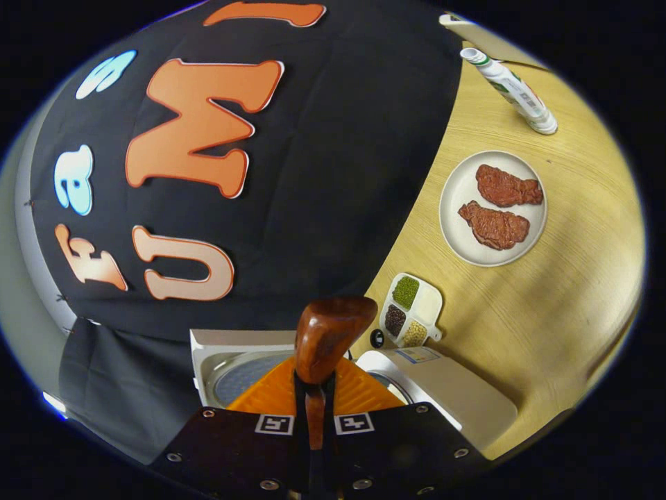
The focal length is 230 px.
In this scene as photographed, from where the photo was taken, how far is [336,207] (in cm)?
51.7

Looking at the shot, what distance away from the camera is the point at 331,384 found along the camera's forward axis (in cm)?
9.4

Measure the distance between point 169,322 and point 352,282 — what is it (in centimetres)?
61.3

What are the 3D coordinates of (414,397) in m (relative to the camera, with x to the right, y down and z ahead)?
(0.092, 0.173, 0.174)

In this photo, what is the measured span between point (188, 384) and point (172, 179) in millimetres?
952

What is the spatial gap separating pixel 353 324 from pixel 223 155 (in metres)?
0.45

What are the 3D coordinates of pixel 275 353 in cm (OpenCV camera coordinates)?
(-6.1, 13.2, 21.8)

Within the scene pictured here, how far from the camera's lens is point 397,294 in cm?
50.2

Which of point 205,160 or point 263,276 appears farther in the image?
point 263,276

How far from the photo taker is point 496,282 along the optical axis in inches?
11.15

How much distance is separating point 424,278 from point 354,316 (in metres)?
0.41

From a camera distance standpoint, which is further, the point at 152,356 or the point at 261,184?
the point at 152,356

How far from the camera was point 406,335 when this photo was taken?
0.43 m

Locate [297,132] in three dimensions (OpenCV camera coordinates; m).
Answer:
(-0.065, -0.272, 0.392)

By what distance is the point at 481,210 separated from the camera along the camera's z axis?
308mm

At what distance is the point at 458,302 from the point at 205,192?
56.0cm

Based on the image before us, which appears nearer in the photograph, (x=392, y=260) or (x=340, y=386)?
(x=340, y=386)

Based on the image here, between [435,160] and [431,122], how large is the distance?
125mm

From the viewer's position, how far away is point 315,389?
3.66 inches

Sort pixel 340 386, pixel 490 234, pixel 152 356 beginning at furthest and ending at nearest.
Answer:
pixel 152 356, pixel 490 234, pixel 340 386

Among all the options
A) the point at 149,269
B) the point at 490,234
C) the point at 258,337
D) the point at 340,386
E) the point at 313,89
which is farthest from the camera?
the point at 149,269

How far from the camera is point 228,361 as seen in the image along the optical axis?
0.20m

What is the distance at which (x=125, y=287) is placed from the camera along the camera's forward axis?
44.3 cm
